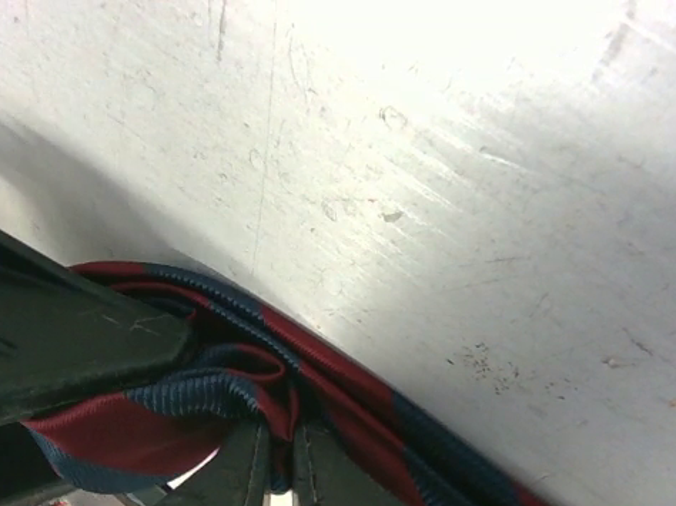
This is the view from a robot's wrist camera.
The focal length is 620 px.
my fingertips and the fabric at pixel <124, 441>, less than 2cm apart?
No
